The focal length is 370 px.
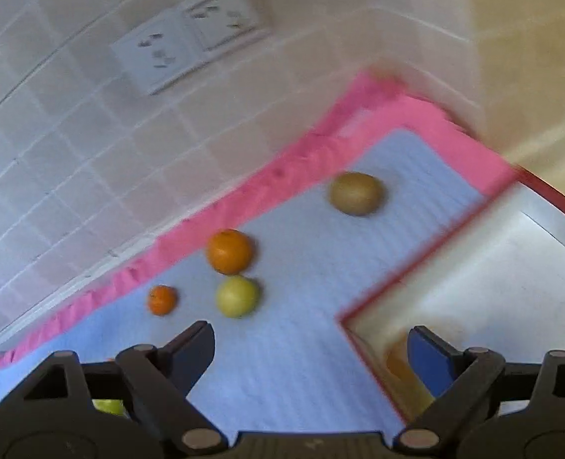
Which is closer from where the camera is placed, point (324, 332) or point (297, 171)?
point (324, 332)

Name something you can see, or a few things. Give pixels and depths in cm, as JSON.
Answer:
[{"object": "pink cloth", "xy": [260, 182], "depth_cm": 52.6}, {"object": "double socket", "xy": [191, 32], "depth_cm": 39.3}, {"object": "blue mat", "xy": [310, 360], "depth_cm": 34.8}, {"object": "yellow-green fruit", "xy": [237, 295], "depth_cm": 40.0}, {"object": "small tangerine", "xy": [162, 299], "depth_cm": 46.0}, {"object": "red-rimmed white tray", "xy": [530, 286], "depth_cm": 28.4}]

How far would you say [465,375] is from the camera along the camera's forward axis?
7.3cm

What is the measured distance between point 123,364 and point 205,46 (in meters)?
0.419

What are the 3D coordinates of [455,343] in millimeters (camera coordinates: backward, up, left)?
(-293, -101, -151)

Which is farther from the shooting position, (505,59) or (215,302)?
(215,302)

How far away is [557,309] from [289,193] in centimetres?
36.1

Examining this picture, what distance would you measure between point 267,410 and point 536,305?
0.270m

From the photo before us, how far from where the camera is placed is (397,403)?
0.798 ft

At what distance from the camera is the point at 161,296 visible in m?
0.461

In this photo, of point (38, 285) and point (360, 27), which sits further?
point (38, 285)

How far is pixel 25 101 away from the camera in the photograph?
38.0cm

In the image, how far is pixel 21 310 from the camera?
588mm

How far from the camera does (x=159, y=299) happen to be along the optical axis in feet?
1.509

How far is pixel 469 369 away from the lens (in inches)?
3.00

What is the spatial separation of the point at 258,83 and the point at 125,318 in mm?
372

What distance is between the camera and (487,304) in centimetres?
29.8

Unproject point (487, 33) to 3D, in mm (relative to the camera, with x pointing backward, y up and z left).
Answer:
(-277, 188, -188)
